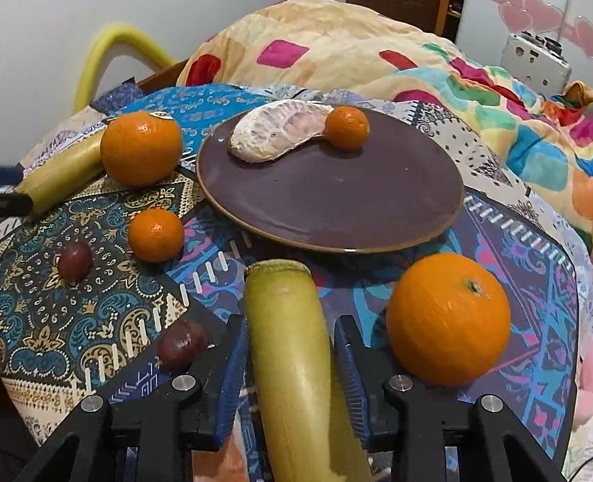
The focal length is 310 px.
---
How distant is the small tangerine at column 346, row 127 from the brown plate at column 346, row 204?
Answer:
0.072 m.
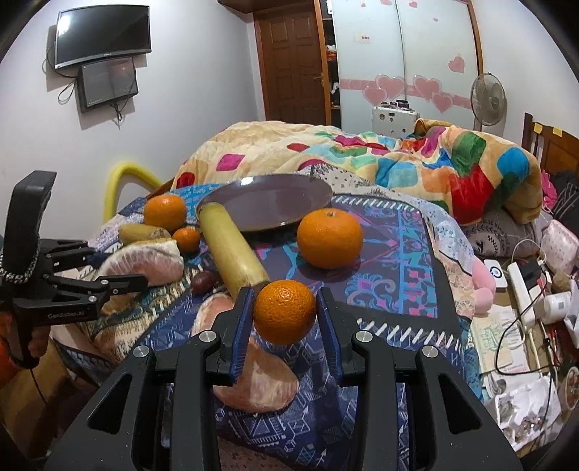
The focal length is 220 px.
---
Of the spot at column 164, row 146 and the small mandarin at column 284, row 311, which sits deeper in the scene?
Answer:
The spot at column 164, row 146.
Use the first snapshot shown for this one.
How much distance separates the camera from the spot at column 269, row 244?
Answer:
0.183 m.
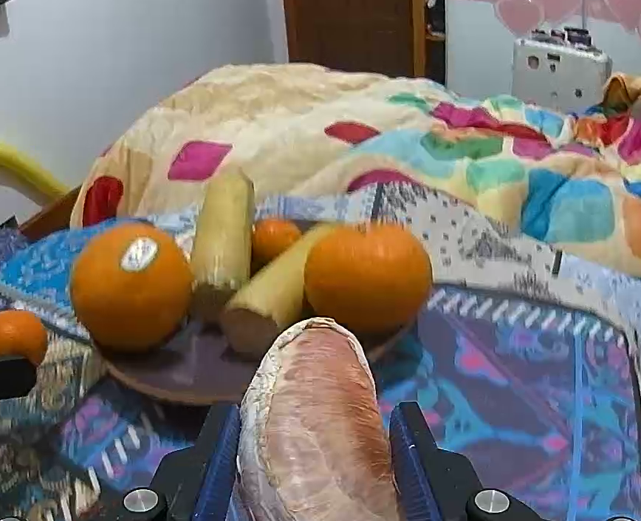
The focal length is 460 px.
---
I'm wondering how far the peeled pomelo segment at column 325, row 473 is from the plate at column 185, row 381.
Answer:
0.133 m.
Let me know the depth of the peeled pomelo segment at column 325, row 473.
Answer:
0.099 m.
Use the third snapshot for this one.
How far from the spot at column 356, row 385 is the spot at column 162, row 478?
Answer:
0.062 m.
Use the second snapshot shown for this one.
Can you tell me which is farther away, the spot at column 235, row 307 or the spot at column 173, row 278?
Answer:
The spot at column 173, row 278.
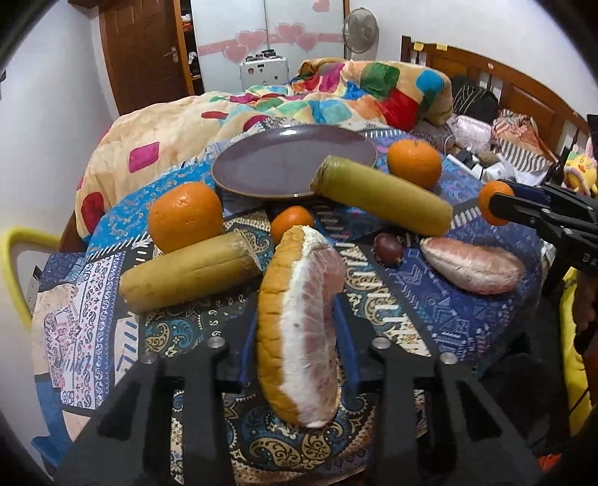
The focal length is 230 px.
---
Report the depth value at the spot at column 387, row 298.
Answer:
0.139 m.
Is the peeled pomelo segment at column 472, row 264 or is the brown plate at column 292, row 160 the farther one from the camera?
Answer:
The brown plate.
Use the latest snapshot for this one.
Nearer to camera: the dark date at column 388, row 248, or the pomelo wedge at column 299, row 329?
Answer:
The pomelo wedge.
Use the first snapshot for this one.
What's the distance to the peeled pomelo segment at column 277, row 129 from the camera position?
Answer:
0.232 m.
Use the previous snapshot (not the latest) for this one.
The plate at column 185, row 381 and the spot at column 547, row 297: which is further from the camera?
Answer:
The spot at column 547, row 297.
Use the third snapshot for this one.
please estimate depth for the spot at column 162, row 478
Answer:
0.080 m.
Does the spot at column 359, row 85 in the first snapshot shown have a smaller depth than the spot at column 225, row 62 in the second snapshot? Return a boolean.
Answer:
True
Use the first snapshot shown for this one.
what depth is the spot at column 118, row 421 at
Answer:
0.059 m.
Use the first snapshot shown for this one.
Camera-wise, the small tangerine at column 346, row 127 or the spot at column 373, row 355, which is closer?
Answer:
The spot at column 373, row 355.
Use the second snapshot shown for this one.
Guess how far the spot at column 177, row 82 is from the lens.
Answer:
1.297 m.
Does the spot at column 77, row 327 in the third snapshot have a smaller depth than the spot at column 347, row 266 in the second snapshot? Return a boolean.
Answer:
False
